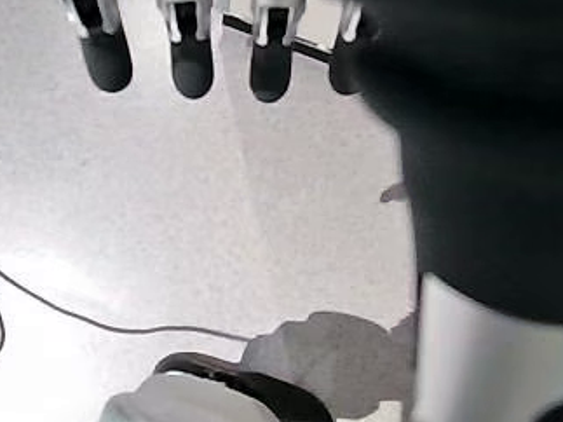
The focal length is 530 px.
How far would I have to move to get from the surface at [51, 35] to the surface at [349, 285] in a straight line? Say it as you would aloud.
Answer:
forty-eight centimetres
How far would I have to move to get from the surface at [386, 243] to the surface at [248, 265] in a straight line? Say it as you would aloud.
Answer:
sixteen centimetres
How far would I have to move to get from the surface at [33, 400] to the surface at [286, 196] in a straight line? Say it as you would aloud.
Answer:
thirty-six centimetres
